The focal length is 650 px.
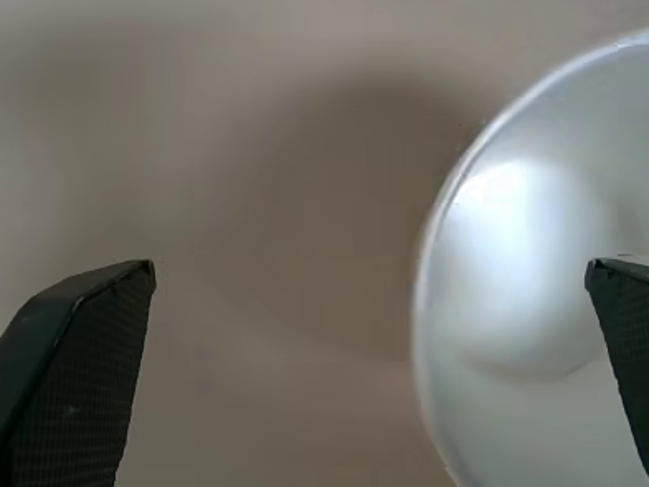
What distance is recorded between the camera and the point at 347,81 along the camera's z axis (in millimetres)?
175

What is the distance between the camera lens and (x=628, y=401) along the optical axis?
0.305 ft

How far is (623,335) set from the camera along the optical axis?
0.314ft

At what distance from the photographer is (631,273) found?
94mm

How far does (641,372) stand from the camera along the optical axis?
90 millimetres

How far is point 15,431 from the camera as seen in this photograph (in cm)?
6.0

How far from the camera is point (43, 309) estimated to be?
0.074m

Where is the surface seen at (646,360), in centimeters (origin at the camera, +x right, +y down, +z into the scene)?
(4.3, 1.6, 8.8)

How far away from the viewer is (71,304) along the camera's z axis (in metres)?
0.073

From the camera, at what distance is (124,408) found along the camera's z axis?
86 millimetres

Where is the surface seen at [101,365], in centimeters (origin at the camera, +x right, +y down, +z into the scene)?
(-2.7, 1.5, 7.8)
